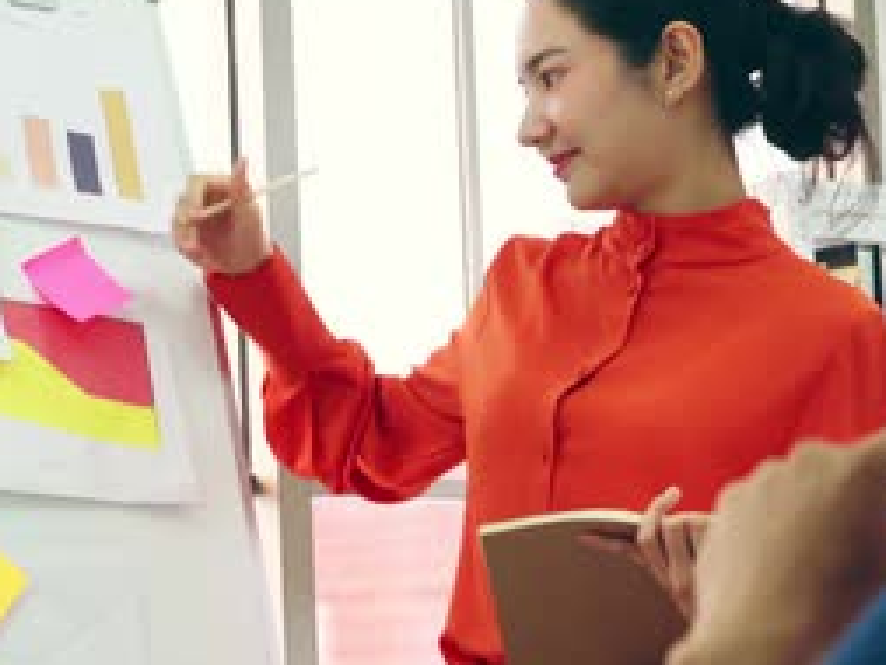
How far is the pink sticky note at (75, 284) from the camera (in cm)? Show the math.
Edges: (49, 246), (113, 316)
Real span ≈ 8.5 cm
Apparent span = sqrt((113 - 49)^2 + (316 - 246)^2) = 95 px
Focal length ≈ 2440 px
Distance from the camera = focal length * real span / apparent span = 2440 * 8.5 / 95 = 218.3 cm
